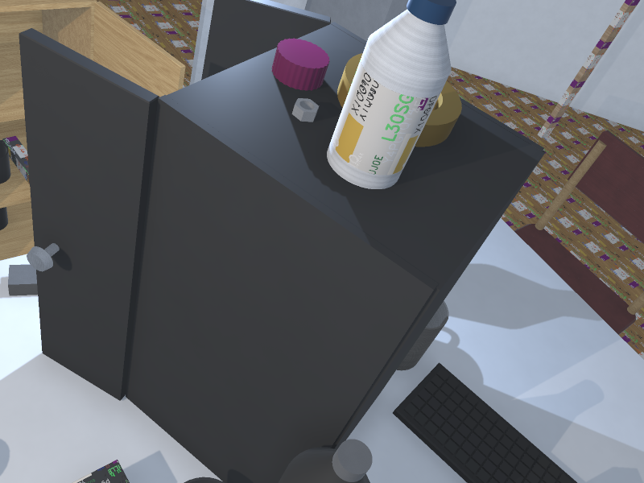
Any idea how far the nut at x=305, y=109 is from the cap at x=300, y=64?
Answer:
~5.0 centimetres
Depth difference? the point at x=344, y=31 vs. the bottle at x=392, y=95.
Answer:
~23.4 centimetres
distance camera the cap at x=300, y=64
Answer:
~53.1 centimetres
